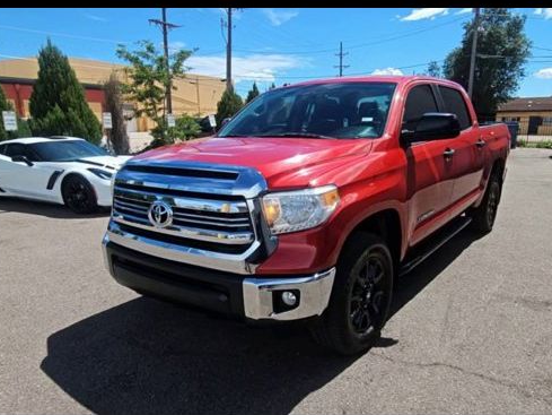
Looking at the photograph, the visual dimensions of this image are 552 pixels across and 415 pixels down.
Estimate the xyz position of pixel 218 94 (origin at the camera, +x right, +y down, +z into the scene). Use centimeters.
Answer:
(-979, -1949, 7312)

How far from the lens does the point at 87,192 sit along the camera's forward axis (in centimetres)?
761

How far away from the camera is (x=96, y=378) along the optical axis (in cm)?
281

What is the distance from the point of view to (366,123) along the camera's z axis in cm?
327

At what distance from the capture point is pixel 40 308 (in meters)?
3.94

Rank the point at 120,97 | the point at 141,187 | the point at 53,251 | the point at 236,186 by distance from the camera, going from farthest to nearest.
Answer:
the point at 120,97 → the point at 53,251 → the point at 141,187 → the point at 236,186

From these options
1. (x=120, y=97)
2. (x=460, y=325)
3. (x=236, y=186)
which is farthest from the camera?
(x=120, y=97)

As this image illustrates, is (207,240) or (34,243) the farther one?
(34,243)

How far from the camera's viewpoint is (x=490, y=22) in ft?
127

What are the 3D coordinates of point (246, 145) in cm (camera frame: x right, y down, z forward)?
(-21, -45, 306)

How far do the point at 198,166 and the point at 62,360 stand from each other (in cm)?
175

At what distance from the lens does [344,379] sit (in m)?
2.66

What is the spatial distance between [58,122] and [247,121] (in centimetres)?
1207

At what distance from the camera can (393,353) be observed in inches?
116

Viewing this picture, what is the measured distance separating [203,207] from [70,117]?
13.6 meters

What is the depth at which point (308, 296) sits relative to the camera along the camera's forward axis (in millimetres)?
2322

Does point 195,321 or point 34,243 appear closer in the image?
point 195,321

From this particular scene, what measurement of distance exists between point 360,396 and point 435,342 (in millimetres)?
909

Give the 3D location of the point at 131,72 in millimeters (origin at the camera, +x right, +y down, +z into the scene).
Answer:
(-5801, -5435, 17421)

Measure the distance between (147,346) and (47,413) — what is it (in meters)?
0.79

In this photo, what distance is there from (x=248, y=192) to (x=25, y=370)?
2034 mm

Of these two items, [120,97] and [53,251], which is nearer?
[53,251]

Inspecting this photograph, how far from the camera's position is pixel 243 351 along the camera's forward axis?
121 inches
